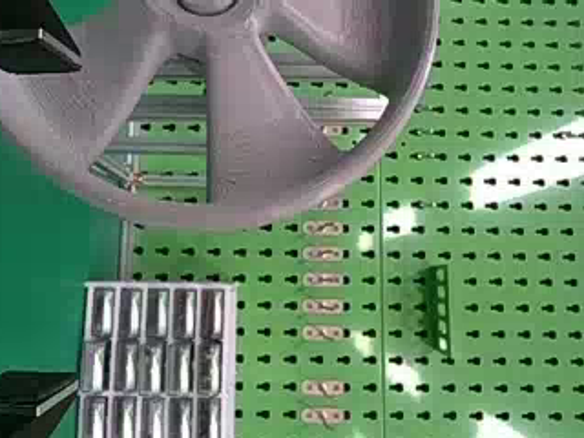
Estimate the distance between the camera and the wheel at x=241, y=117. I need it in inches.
9.5 inches

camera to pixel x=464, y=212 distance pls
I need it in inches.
31.5 inches

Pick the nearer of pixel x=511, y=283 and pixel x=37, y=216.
Pixel x=37, y=216

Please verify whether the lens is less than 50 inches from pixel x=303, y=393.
Yes

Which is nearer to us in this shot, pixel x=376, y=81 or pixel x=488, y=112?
Pixel x=376, y=81

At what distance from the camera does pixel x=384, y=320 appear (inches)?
30.0 inches

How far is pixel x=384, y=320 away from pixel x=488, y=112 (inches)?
19.1 inches

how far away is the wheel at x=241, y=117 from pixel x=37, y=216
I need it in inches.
14.5 inches

